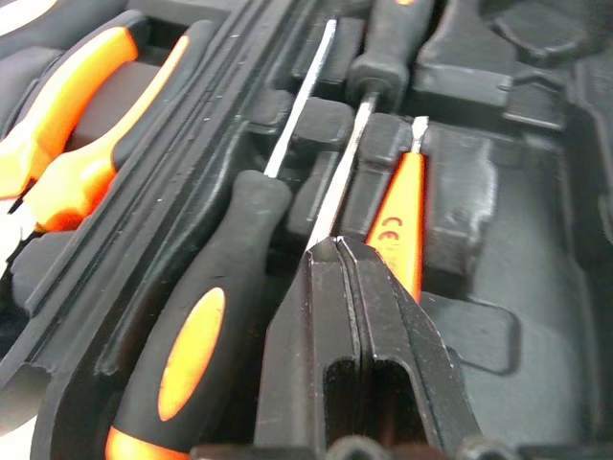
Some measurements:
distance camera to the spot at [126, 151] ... 12 centimeters
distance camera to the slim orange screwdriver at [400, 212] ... 11 centimeters
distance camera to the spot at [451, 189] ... 11 centimeters
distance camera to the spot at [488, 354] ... 10 centimeters
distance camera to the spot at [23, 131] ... 12 centimeters
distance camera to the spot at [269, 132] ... 13 centimeters
